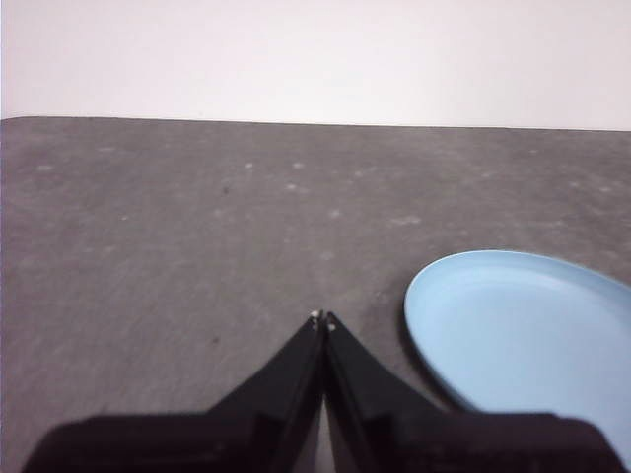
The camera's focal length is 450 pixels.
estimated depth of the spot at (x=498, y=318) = 33.8 cm.
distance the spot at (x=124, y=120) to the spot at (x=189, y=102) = 10.5 cm.
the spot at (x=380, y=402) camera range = 8.2 cm.
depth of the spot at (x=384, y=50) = 73.5 cm.
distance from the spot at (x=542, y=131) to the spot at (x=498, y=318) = 62.5 cm.
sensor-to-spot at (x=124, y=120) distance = 71.2 cm.
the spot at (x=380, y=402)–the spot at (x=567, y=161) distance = 73.3 cm.
